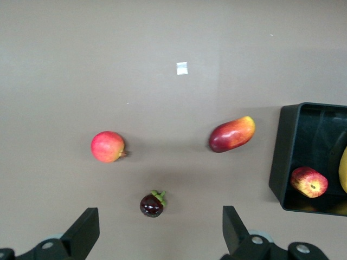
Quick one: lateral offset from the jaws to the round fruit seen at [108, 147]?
left by 14.6 cm
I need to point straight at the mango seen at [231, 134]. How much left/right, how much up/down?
right by 14.0 cm / up by 2.9 cm
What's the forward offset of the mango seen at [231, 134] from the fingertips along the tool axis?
~32.5 cm
